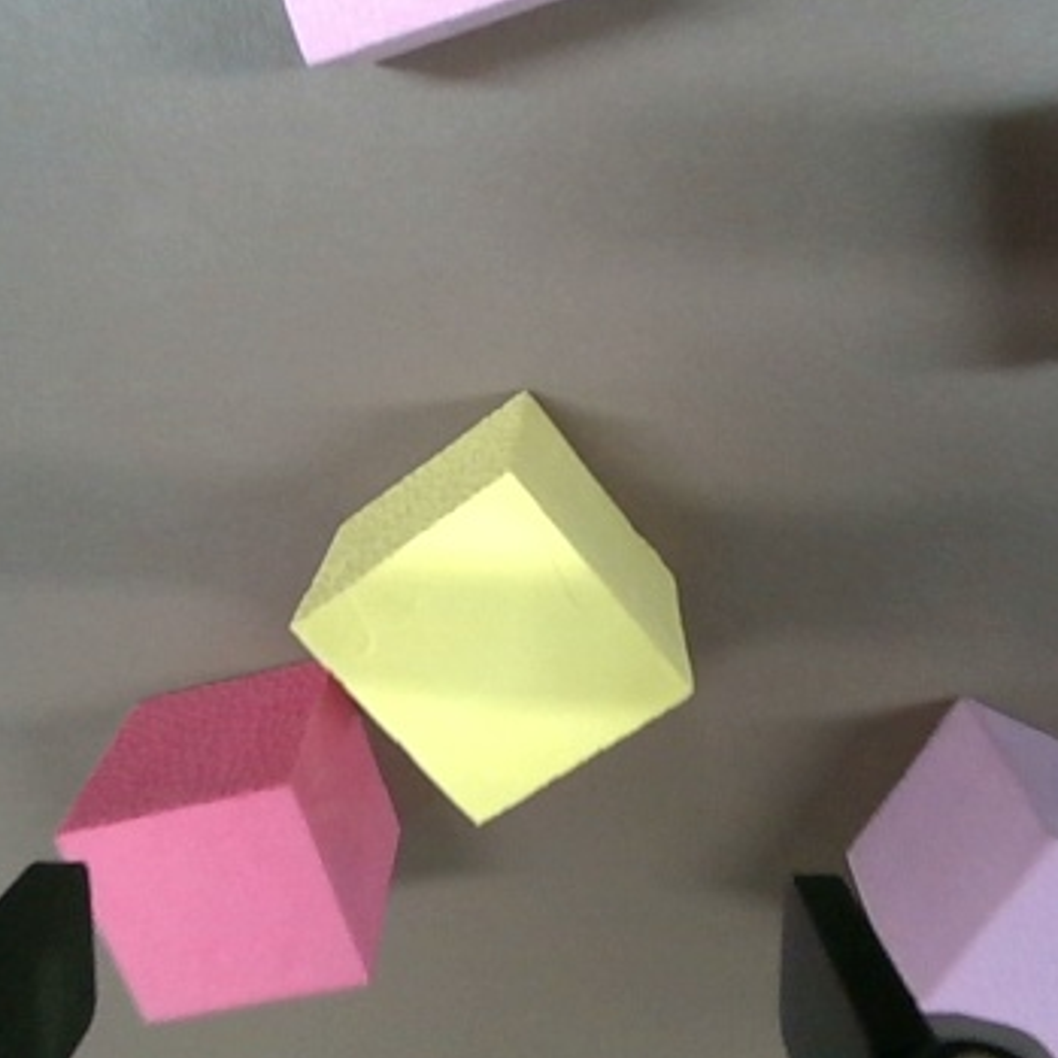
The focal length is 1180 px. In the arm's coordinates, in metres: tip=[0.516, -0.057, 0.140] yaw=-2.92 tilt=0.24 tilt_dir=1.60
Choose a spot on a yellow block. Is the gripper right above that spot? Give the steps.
Yellow block: at (492, 610)
Where the gripper would land: (483, 645)
Error right in the picture ≈ 0.003 m
Error up in the picture ≈ 0.008 m
Picture right, in the arm's axes = (cos(yaw), sin(yaw)) = (cos(-2.92), sin(-2.92)) = (-0.976, -0.220)
Picture up, in the arm's axes = (-sin(yaw), cos(yaw)) = (0.220, -0.976)
Move = error right × picture right + error up × picture up = 0.003 × (-0.976, -0.220) + 0.008 × (0.220, -0.976) = (-0.001, -0.008) m
New position = tip + move = (0.516, -0.057) + (-0.001, -0.008) = (0.515, -0.065) m
Length of the move = √((-0.001)² + (-0.008)²) = 0.008 m
Lined up (within 0.02 m)? 0.008 < 0.02, so yes
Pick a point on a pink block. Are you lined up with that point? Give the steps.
Pink block: at (231, 826)
Where the gripper would land: (483, 645)
Error right in the picture ≈ -0.059 m
Error up in the picture ≈ -0.049 m
Picture right, in the arm's axes = (cos(yaw), sin(yaw)) = (cos(-2.92), sin(-2.92)) = (-0.976, -0.220)
Picture up, in the arm's axes = (-sin(yaw), cos(yaw)) = (0.220, -0.976)
Move = error right × picture right + error up × picture up = -0.059 × (-0.976, -0.220) + (-0.049) × (0.220, -0.976) = (0.047, 0.061) m
New position = tip + move = (0.516, -0.057) + (0.047, 0.061) = (0.563, 0.004) m
Length of the move = √(0.047² + 0.061²) = 0.077 m
Lined up (within 0.02 m)? 0.077 ≥ 0.02, so no
